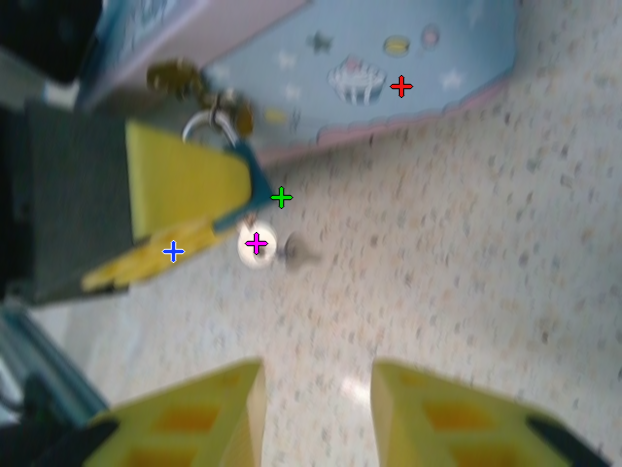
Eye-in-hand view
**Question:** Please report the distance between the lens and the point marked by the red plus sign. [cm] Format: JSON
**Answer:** {"result_cm": 11}

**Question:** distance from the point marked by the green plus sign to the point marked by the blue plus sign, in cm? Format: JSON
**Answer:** {"result_cm": 9}

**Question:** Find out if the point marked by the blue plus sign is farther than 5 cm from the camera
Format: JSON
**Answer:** {"result": true}

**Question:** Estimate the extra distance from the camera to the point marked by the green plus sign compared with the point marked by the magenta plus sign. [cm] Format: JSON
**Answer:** {"result_cm": 8}

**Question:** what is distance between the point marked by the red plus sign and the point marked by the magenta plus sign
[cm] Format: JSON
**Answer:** {"result_cm": 7}

